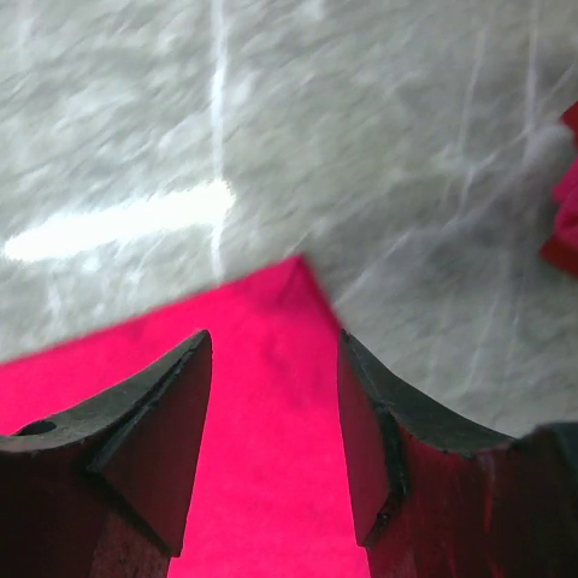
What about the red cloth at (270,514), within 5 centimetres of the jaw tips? no
